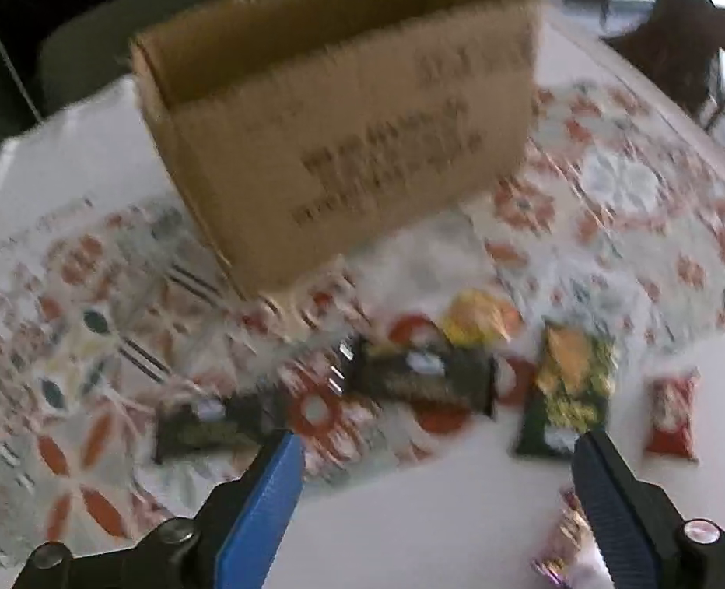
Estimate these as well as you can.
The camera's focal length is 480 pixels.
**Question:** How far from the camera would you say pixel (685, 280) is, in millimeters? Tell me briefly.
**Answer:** The depth of pixel (685, 280) is 281 mm.

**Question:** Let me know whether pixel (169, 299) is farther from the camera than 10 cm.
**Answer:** Yes.

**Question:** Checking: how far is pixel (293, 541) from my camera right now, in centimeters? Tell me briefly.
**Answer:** The z-distance from the camera to pixel (293, 541) is 23.3 cm.

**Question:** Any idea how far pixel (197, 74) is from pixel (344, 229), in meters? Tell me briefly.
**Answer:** The estimated distance from pixel (344, 229) to pixel (197, 74) is 0.166 m.

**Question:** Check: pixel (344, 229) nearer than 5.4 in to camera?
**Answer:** No.

